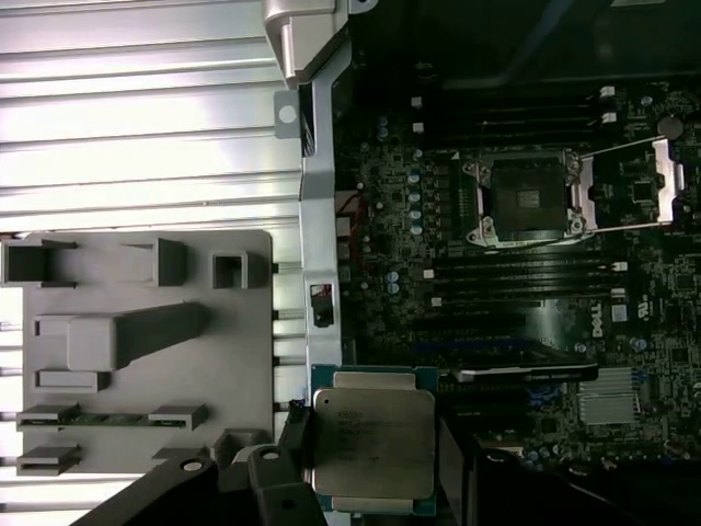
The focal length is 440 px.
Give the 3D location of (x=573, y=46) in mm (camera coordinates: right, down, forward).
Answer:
(152, -152, 291)

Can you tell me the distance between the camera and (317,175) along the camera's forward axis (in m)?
0.21

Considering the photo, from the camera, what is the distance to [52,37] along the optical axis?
0.38 metres

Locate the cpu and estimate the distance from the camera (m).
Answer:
(371,439), 0.150 m

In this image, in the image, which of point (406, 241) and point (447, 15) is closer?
point (447, 15)

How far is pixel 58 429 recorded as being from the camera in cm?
34.9

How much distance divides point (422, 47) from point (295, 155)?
137mm

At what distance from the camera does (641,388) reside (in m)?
0.34

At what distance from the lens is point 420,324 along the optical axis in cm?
34.6

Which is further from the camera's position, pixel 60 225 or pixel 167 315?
pixel 60 225

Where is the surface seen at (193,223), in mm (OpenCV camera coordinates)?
(-134, -42, 375)

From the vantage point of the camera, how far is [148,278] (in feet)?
1.21

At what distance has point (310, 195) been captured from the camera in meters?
0.20

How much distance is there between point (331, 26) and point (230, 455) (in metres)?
0.31

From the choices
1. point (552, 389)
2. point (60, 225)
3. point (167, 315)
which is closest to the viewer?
point (167, 315)

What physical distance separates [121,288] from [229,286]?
99 millimetres

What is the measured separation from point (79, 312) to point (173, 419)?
0.13 metres

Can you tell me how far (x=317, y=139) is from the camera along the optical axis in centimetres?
21.7
